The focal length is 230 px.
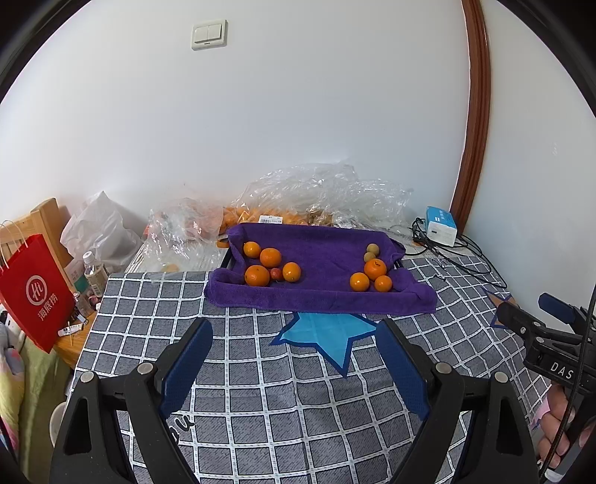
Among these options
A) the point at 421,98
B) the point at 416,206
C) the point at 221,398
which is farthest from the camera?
the point at 416,206

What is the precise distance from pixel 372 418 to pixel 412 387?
0.200 meters

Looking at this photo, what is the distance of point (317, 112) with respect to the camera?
1.592 ft

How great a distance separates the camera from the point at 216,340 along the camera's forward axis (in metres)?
0.290

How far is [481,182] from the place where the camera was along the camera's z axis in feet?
1.732

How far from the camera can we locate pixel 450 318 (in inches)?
12.76

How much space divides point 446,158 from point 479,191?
160 mm

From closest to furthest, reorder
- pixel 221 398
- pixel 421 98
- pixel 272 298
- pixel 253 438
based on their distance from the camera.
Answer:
pixel 253 438 < pixel 221 398 < pixel 272 298 < pixel 421 98

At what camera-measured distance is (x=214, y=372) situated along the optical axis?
24.8 centimetres

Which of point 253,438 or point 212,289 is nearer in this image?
point 253,438

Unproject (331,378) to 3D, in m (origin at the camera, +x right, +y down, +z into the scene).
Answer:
(0.047, 0.148, 0.254)

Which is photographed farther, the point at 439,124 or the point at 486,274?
the point at 439,124

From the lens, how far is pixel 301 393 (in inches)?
9.21

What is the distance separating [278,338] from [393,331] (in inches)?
9.12

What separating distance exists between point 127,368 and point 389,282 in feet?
1.405

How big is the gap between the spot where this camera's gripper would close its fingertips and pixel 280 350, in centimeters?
17.8

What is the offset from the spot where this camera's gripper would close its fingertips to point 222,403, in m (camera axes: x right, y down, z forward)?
(-0.081, 0.131, 0.085)

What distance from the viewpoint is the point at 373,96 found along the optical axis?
0.464 metres

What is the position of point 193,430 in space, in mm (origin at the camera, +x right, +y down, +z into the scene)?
(-111, 190, 180)

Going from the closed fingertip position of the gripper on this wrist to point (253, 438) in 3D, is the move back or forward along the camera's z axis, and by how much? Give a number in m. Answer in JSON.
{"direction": "forward", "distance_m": 0.055}

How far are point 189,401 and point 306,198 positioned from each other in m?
0.496

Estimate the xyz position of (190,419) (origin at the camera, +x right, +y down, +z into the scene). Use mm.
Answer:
(-116, 180, 190)

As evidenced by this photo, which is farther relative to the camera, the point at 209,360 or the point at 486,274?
the point at 486,274

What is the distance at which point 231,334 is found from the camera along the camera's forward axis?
30.4cm

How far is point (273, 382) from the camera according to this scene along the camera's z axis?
0.808 feet

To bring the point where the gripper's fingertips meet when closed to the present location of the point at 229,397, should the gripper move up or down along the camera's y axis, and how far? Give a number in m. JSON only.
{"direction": "down", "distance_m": 0.127}

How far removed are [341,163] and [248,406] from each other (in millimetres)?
575
